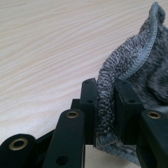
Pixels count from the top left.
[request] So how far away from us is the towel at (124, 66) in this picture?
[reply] Somewhere near 127mm.
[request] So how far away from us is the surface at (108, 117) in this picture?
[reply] Somewhere near 94mm.
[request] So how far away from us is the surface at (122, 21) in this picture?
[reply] Somewhere near 269mm.
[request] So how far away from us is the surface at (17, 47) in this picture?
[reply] Somewhere near 233mm.
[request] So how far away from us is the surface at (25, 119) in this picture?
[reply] Somewhere near 165mm.
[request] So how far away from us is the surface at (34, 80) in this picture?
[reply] Somewhere near 196mm.
